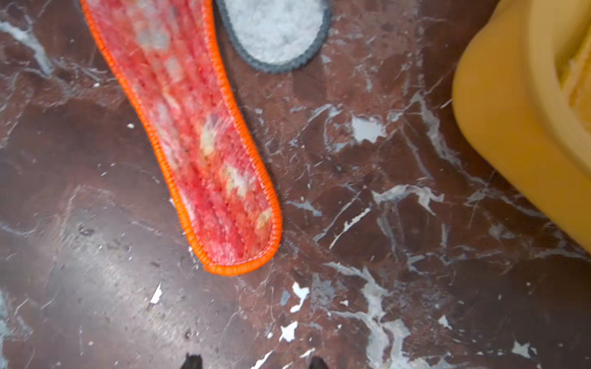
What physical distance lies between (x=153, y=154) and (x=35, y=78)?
0.083 m

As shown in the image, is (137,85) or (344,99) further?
(344,99)

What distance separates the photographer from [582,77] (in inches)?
7.41

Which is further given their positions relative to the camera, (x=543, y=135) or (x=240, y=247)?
(x=240, y=247)

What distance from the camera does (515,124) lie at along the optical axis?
13.8cm

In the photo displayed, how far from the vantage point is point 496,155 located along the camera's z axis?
16.8 centimetres

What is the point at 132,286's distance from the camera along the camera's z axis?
0.535ft

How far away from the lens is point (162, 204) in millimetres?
168

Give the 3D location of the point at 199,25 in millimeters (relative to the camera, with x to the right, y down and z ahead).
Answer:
(-56, -85, 167)

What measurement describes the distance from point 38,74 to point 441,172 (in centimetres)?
24.9

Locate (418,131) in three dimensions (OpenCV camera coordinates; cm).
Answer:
(7.1, -2.9, 19.2)

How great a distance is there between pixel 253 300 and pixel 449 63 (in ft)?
0.580

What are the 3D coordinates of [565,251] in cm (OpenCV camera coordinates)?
(16.0, 3.9, 20.3)

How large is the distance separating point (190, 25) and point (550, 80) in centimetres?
16.4

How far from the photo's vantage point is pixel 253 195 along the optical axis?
6.64 inches

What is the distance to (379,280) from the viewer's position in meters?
0.186

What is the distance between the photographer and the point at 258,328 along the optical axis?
0.174m

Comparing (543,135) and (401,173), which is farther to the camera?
(401,173)

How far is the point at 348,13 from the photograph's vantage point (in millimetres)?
188

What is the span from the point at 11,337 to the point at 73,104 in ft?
0.456

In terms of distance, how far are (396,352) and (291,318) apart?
67mm
